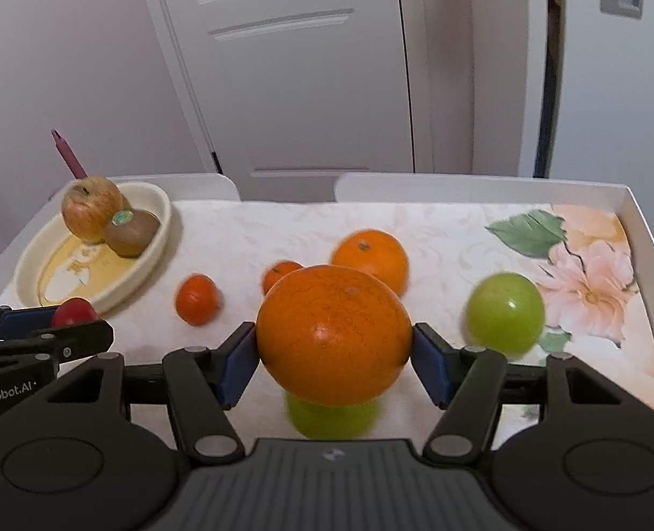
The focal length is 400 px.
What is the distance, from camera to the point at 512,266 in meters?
0.292

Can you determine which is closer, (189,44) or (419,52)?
(419,52)

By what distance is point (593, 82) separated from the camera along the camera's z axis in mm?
283

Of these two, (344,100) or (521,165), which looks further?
(344,100)

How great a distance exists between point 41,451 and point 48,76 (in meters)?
1.121

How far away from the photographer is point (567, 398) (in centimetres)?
6.8

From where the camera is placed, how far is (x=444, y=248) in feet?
1.046

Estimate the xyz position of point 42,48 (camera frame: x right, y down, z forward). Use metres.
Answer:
(-0.747, -0.546, 0.725)

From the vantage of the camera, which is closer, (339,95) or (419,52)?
(419,52)

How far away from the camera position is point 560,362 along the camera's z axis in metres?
0.083

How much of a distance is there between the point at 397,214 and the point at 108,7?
1166mm

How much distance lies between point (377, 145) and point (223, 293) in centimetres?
108.5

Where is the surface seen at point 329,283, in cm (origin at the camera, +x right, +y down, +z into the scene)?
(0.1, 0.6, 13.3)

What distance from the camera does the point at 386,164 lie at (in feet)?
4.400

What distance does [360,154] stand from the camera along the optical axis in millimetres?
1336

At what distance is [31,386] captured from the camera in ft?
0.381

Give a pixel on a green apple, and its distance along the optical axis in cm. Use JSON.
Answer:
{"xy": [332, 418], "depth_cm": 19.7}

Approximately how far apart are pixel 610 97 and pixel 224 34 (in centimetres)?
117.2
